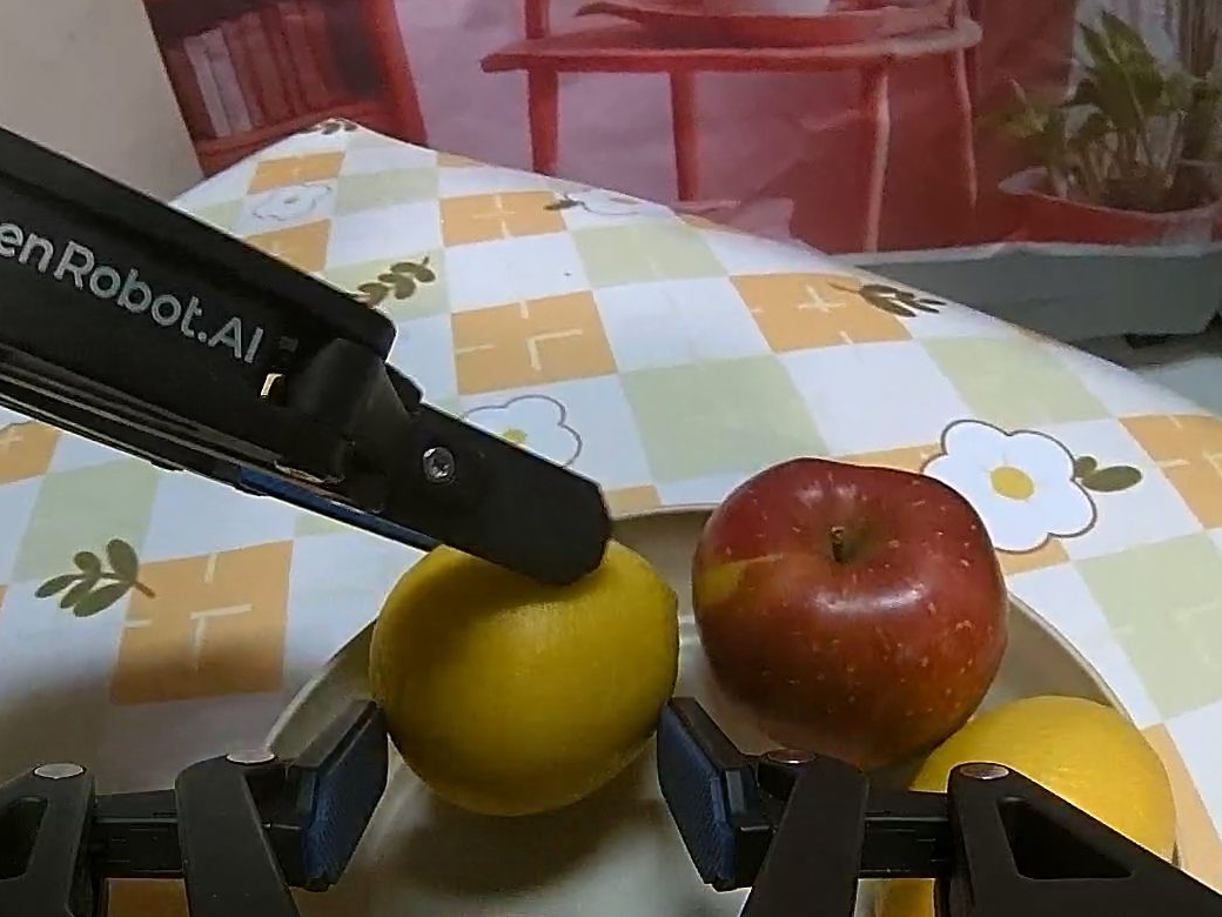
In the camera image, which way should you move to go from the red apple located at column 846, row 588 toward the yellow lemon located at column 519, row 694, right or left? -> left
Is it wrong to say the yellow lemon isn't to the right of the red apple? -> no
